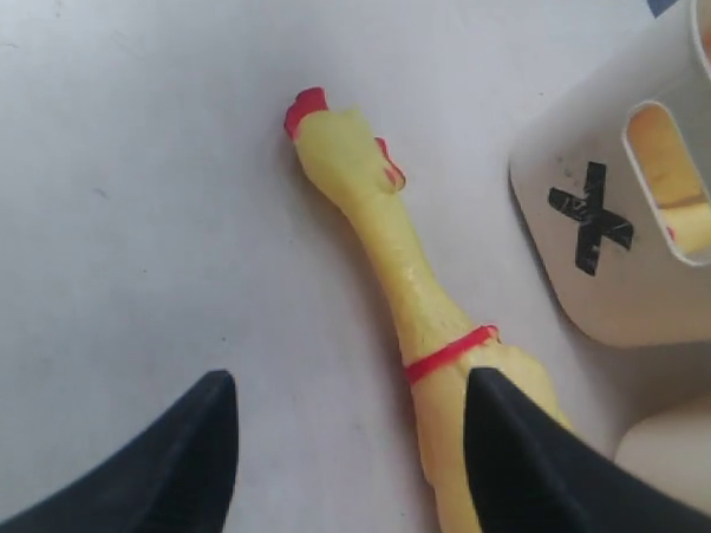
How far in the gripper's pointing direction does the chicken at 396,249 lie beyond the fingertips? No need to be exact. Spell it out.
Answer: One hundred sixty-six millimetres.
Relative to my gripper, is the chicken at 396,249 on the left or the right?
Answer: Right.
